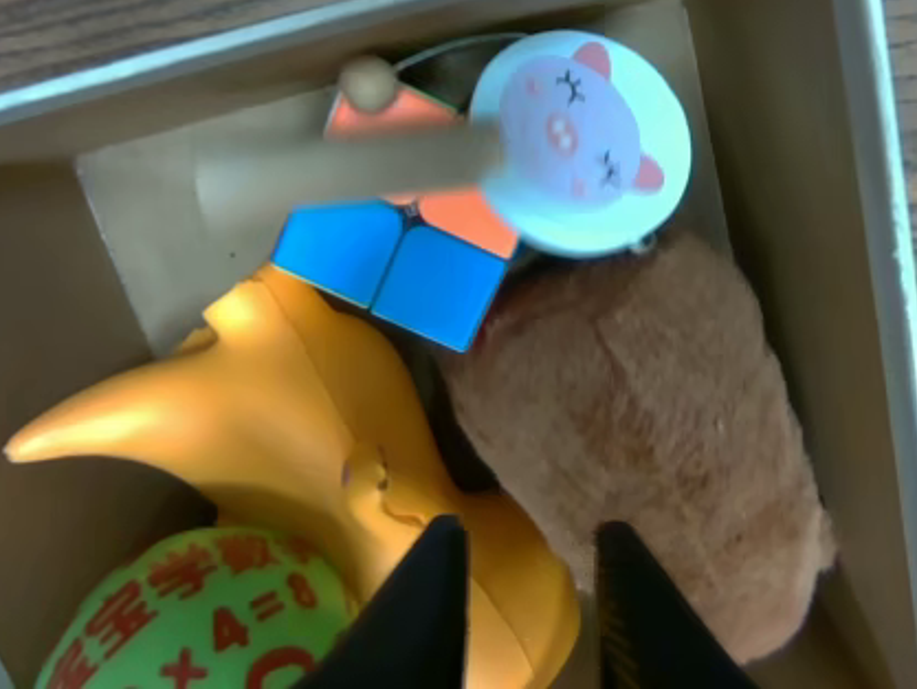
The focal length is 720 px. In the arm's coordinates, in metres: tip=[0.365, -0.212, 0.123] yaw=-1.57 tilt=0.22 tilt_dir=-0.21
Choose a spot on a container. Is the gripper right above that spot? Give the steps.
Container: at (23, 274)
Spot straight below the gripper: (519, 385)
Error right in the image ~ -0.120 m
Error up in the image ~ 0.019 m
Image right, in the arm's axes = (cos(yaw), sin(yaw)) = (cos(-1.57), sin(-1.57)) = (0.001, -1.000)
Image up, in the arm's axes = (-sin(yaw), cos(yaw)) = (1.000, 0.001)
Move = error right * image right + error up * image up = -0.120 * (0.001, -1.000) + 0.019 * (1.000, 0.001) = (0.019, 0.120) m
New position = tip + move = (0.365, -0.212) + (0.019, 0.120) = (0.384, -0.092) m
Length of the move = sqrt(0.019**2 + 0.120**2) = 0.121 m
Lined up (within 0.02 m)? 0.121 >= 0.02, so no
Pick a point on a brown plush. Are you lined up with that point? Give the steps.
Brown plush: at (619, 399)
Spot straight below the gripper: (519, 385)
Error right in the image ~ 0.020 m
Error up in the image ~ 0.000 m
Image right, in the arm's axes = (cos(yaw), sin(yaw)) = (cos(-1.57), sin(-1.57)) = (0.001, -1.000)
Image up, in the arm's axes = (-sin(yaw), cos(yaw)) = (1.000, 0.001)
Move = error right * image right + error up * image up = 0.020 * (0.001, -1.000) + 0.000 * (1.000, 0.001) = (0.000, -0.020) m
New position = tip + move = (0.365, -0.212) + (0.000, -0.020) = (0.365, -0.232) m
Length of the move = sqrt(0.000**2 + (-0.020)**2) = 0.02000 m
Lined up (within 0.02 m)? 0.02000 >= 0.02, so no
